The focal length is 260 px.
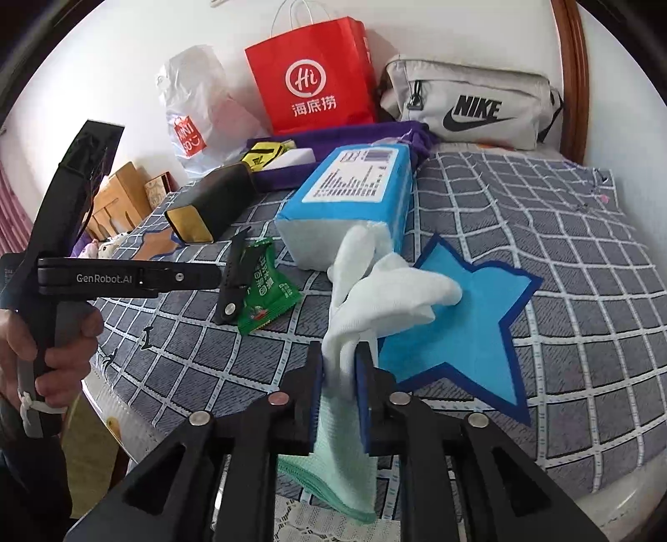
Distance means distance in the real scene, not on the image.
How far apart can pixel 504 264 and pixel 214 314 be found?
24.3cm

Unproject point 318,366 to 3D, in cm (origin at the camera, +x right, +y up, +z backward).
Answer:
(-0.8, -3.3, -10.0)

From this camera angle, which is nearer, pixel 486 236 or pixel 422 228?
pixel 486 236

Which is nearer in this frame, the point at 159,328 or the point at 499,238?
the point at 499,238

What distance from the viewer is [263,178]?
34.4cm

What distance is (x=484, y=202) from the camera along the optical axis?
0.763 feet

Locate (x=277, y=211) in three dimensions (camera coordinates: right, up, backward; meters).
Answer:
(-0.079, 0.093, -0.314)

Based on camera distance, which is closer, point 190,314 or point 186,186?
point 190,314

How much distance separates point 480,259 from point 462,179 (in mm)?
157

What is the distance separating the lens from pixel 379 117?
444 mm

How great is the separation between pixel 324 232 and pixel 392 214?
0.050 metres

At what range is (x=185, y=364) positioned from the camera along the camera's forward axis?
7.04 inches

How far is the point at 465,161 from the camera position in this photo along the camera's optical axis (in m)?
0.318

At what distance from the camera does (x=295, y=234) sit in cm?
19.2

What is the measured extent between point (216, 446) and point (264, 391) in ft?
0.311

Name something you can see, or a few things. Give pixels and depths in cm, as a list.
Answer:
- white glove (388, 288): 13.0 cm
- blue star (467, 334): 14.4 cm

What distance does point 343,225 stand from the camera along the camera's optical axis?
0.566 feet

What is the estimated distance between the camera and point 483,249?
18.9cm
